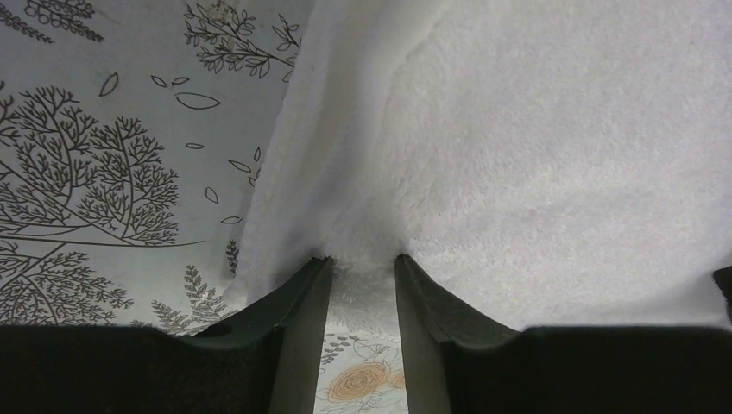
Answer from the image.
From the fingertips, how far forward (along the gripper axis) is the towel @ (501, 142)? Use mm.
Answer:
Something like 28 mm.
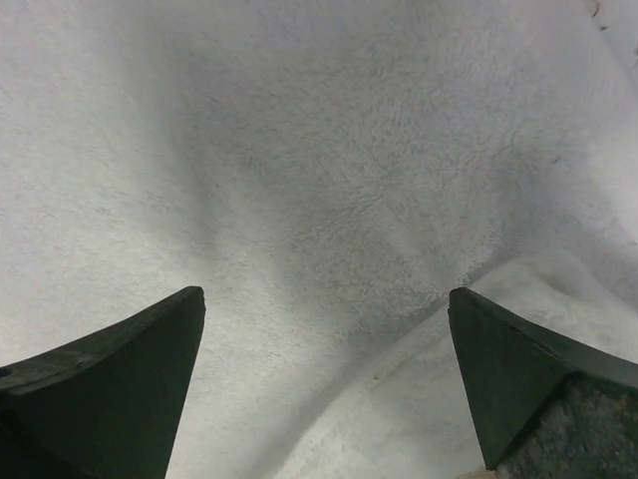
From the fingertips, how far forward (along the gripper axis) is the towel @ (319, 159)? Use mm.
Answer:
Something like 39 mm.
